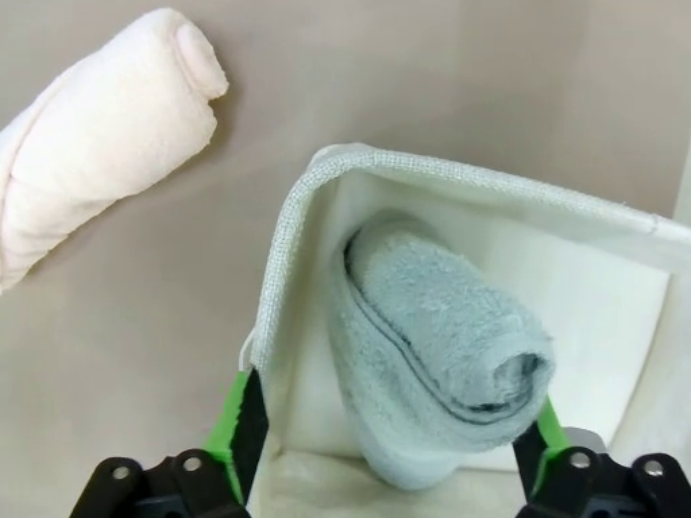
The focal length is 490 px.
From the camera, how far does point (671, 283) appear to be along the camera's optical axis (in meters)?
0.294

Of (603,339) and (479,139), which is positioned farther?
(603,339)

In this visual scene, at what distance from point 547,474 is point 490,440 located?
17 mm

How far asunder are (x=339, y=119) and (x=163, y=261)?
0.145 meters

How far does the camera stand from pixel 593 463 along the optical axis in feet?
0.288

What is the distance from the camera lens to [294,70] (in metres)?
0.281

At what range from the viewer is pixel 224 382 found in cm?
32.9

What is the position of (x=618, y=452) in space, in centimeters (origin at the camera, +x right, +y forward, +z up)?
(20.9, 31.7, -15.1)

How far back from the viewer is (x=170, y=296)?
12.38 inches

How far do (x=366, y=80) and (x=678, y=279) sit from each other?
252 millimetres

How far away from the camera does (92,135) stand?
0.215m

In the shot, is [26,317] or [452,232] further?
[26,317]

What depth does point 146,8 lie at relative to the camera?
271 millimetres

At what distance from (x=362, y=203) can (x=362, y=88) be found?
7.0 cm

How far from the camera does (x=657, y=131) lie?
285mm

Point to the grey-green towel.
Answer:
(443, 350)

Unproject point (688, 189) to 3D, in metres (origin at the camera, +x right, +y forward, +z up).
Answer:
(0.972, 1.145, 0.197)
